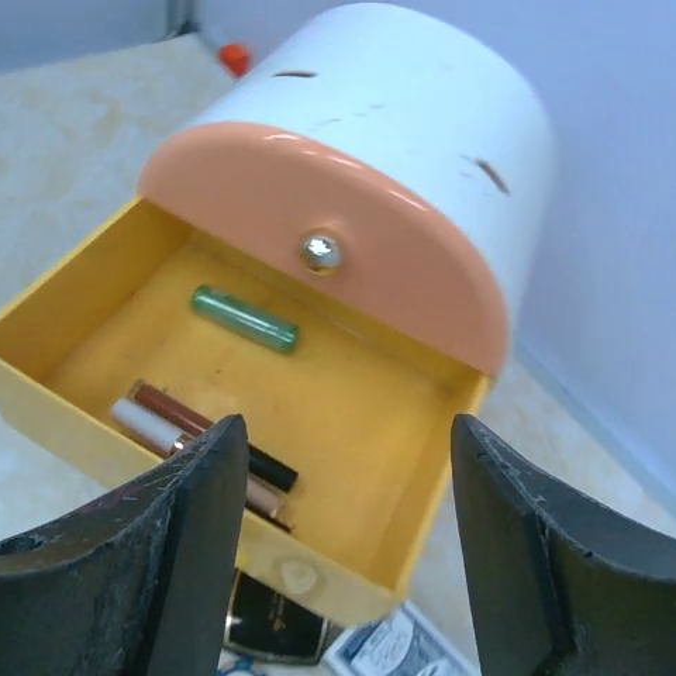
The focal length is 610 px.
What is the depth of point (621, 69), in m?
0.417
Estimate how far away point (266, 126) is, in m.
0.272
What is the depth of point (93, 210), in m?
0.527
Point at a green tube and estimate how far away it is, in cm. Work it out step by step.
Position in the image: (272, 331)
Opposite edges: (193, 296), (296, 342)
Size in the image = sqrt((296 - 193)^2 + (342 - 296)^2) = 113 px
Physical size ≈ 6.9 cm
Distance = focal length * physical size / size in the image = 610 * 6.9 / 113 = 37.2 cm
